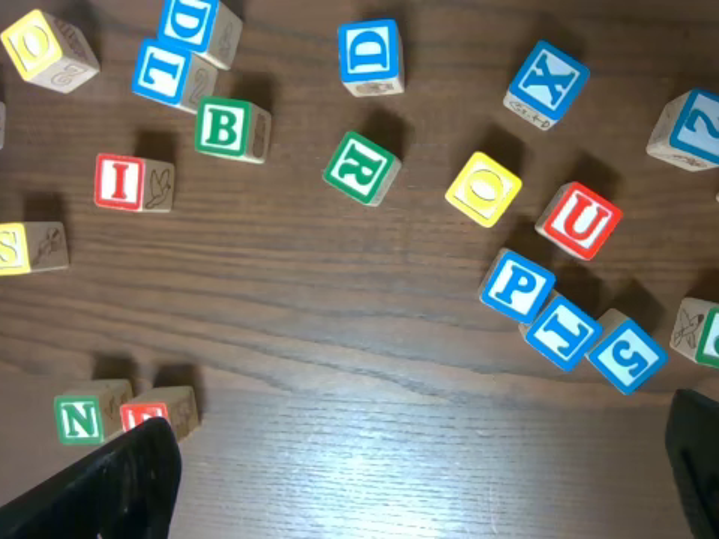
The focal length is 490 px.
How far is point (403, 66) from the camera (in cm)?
27.0
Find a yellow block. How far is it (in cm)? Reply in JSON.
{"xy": [486, 187], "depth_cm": 25.0}
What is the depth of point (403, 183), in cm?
28.5
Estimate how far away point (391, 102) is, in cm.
28.1
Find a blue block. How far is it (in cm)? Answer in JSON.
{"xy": [551, 77], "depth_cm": 24.1}
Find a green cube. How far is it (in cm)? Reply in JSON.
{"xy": [361, 171], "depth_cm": 25.7}
